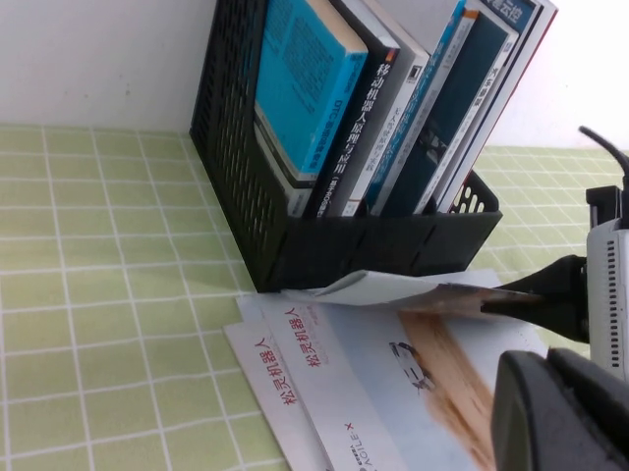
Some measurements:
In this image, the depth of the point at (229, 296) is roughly 52.1 centimetres.
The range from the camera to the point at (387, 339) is 54.3 centimetres.
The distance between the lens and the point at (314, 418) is 45.7 centimetres.
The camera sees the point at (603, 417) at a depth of 9.1 centimetres.
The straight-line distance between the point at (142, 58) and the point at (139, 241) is 19.8 centimetres.
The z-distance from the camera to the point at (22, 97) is 58.8 centimetres.
